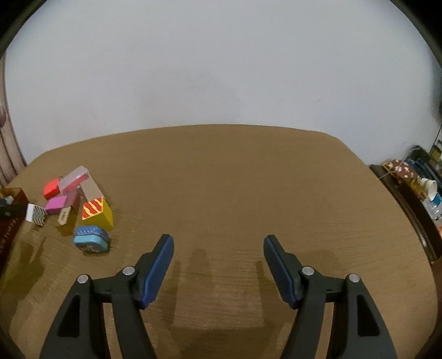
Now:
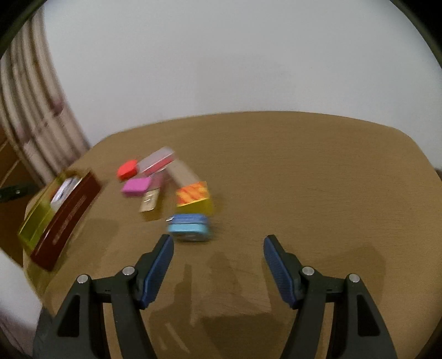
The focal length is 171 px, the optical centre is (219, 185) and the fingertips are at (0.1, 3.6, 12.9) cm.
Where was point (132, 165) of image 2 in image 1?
[56, 184]
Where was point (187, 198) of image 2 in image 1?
[88, 212]
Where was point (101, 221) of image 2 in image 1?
[30, 240]
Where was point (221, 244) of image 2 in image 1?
[119, 254]
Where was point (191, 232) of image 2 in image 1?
[90, 243]
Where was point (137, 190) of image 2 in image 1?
[56, 207]
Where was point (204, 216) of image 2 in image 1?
[99, 228]
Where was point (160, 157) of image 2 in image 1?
[77, 175]
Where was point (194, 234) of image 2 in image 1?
[92, 245]
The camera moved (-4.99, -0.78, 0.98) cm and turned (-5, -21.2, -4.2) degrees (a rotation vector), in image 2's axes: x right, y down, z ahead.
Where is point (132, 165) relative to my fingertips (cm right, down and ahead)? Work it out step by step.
In image 1: (56, 184)
Lens distortion: too large to triangulate
Depth ≈ 28.9 cm
Right of the camera ≈ -16.2 cm
Down from the camera ≈ -3.7 cm
Offset = (right, down, depth) - fingertips = (-16.2, -3.7, 28.9) - (0.1, 3.6, 12.9) = (-16.3, -7.3, 16.0) cm
Between the fingers? no
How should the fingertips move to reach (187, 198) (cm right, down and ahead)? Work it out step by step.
In image 1: (88, 212)
Lens distortion: too large to triangulate
Depth ≈ 17.9 cm
Right of the camera = (x - centre x) * depth / focal length = (187 - 219) * 17.9 / 171 = -3.3 cm
Down from the camera = (y - centre y) * depth / focal length = (198 - 185) * 17.9 / 171 = 1.4 cm
Offset = (right, down, depth) - fingertips = (-3.3, 1.4, 17.9) - (0.1, 3.6, 12.9) = (-3.4, -2.2, 5.0) cm
Between the fingers? no
